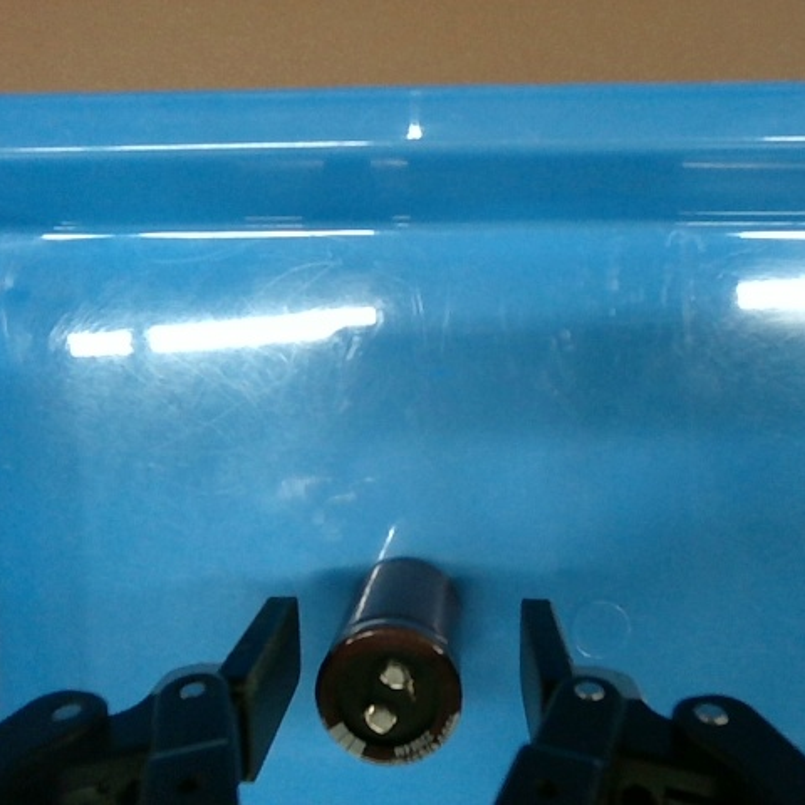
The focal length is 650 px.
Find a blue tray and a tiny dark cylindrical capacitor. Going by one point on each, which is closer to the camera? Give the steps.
Blue tray: at (623, 353), depth ~ 17.0 cm
Tiny dark cylindrical capacitor: at (388, 686), depth ~ 13.0 cm
Compare the depths: 13.0 < 17.0
Closer: tiny dark cylindrical capacitor
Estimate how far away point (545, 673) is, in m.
0.12
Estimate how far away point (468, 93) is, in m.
0.14
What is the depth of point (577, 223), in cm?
16.7
